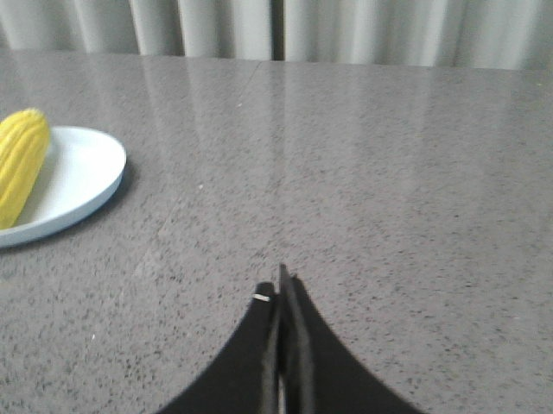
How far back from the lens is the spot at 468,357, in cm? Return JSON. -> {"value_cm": 24.3}
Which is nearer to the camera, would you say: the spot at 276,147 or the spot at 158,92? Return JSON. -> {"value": "spot at 276,147"}
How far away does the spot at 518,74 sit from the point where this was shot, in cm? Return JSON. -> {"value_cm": 65.7}
